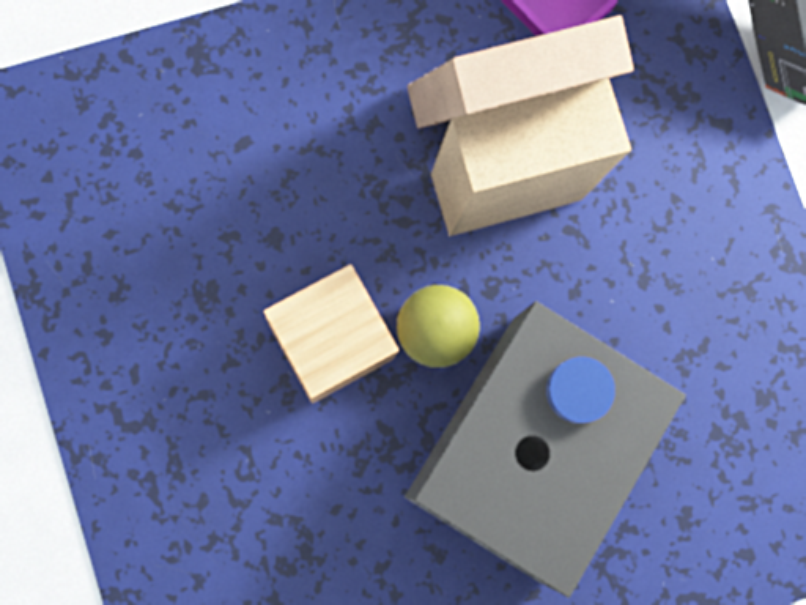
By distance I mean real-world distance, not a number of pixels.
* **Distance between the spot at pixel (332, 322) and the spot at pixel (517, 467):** 114 millimeters
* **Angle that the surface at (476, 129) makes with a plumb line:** 90 deg
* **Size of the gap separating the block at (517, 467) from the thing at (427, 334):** 12 millimeters
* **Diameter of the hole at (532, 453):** 17 millimeters
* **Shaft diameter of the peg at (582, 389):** 31 millimeters
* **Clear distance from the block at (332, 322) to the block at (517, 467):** 44 millimeters
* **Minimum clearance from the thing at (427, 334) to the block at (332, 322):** 6 millimeters
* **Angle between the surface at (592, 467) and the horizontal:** 0 deg
